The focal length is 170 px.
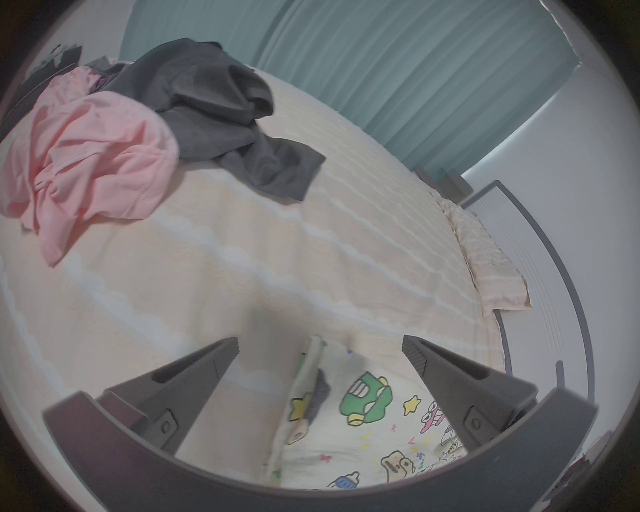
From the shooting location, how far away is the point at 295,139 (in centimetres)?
29.3

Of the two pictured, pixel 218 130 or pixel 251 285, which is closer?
pixel 251 285

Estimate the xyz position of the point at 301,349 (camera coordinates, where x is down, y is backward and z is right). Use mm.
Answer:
(70, -120, -14)

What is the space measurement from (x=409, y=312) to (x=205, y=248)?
24.6 centimetres

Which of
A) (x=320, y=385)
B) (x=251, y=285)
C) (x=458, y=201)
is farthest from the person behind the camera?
(x=458, y=201)

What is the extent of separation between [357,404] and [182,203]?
0.717 feet

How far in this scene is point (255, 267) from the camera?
13.4cm

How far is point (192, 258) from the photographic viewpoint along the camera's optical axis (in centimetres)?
11.0

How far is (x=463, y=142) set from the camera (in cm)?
97.3

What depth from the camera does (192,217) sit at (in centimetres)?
12.4

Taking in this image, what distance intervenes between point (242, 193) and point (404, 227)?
12.81 inches

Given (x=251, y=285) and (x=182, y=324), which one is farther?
(x=251, y=285)

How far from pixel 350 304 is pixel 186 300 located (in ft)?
0.456

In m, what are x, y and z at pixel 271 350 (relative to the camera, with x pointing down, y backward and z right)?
(0.066, -0.109, -0.034)

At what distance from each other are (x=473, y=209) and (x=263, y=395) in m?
1.485

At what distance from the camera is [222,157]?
0.158 metres

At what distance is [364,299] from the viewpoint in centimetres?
18.1

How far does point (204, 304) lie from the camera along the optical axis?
10.1 cm

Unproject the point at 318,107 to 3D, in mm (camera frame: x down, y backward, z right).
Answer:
(-638, -603, -3)

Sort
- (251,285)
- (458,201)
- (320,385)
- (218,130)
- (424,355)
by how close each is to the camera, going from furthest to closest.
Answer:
1. (458,201)
2. (218,130)
3. (251,285)
4. (320,385)
5. (424,355)

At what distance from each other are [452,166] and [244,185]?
174.0 cm

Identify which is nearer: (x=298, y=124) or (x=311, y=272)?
(x=311, y=272)

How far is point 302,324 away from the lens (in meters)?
0.131
